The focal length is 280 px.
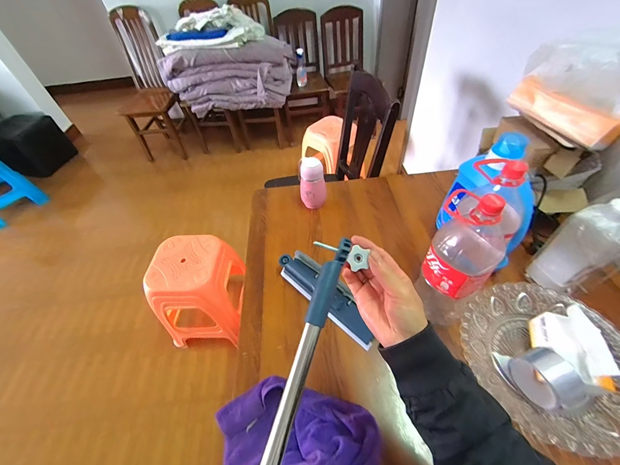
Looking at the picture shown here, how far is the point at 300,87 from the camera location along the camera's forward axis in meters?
2.373

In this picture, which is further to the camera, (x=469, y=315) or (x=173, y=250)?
(x=173, y=250)

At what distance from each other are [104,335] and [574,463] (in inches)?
72.48

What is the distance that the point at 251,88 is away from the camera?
2102mm

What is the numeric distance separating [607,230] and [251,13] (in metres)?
2.655

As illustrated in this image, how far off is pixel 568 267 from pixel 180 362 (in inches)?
60.47

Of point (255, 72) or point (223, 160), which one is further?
point (223, 160)

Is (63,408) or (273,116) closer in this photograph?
(63,408)

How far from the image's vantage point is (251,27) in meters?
1.936

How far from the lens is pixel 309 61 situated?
2.530 m

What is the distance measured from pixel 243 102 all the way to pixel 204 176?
707 millimetres

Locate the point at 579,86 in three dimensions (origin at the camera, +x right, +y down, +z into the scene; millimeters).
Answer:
(617, -334, 642)

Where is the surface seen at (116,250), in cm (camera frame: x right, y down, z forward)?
(-134.1, 12.7, 194.3)

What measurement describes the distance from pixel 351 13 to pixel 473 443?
2.876 metres

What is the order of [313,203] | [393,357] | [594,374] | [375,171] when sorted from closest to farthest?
[393,357]
[594,374]
[313,203]
[375,171]

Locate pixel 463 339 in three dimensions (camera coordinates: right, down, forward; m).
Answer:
(0.304, 0.212, 0.557)

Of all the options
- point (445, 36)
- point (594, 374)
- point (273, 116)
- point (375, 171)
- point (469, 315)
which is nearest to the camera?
point (594, 374)

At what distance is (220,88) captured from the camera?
2.103 m

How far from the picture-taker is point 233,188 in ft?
7.514

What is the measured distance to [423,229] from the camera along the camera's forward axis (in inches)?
31.50

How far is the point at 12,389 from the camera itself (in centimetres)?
133.9

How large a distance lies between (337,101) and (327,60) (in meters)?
0.458

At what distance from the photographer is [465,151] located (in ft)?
4.333
